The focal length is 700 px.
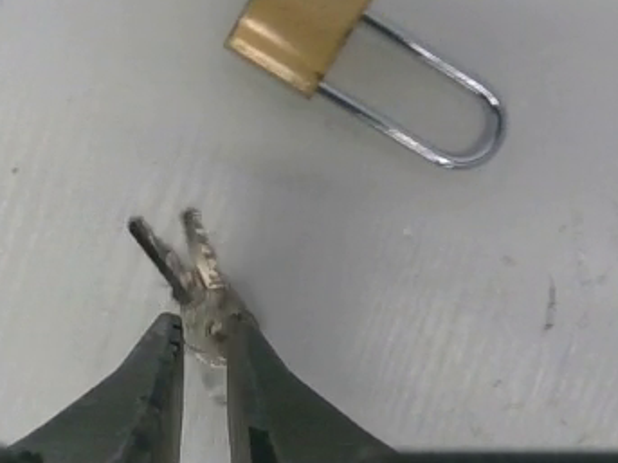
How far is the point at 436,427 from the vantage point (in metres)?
0.195

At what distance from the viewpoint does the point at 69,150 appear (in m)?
0.190

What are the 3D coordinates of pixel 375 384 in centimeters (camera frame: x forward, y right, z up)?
(19.4, 1.8, -4.2)

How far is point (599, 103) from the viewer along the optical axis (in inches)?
7.50

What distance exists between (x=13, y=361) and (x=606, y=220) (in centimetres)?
16.6

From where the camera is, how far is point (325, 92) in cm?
18.7

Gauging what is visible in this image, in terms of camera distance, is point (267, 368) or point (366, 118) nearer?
point (267, 368)

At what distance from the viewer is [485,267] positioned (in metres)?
0.192

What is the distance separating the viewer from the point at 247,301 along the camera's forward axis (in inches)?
7.58

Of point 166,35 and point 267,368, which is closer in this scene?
point 267,368

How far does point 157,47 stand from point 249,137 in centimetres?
3.5

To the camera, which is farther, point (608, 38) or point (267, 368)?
point (608, 38)

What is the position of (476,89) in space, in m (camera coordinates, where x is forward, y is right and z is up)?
(0.188, 0.042, 0.036)

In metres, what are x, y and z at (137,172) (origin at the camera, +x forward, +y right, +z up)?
(0.191, -0.047, 0.016)

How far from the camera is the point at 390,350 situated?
0.193 m

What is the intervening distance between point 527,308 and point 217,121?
96mm

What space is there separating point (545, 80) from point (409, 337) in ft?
0.247

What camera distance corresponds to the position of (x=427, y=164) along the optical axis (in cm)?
19.1

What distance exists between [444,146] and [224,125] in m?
0.058

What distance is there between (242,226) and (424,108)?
5.7cm

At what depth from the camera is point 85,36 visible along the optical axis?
188 mm
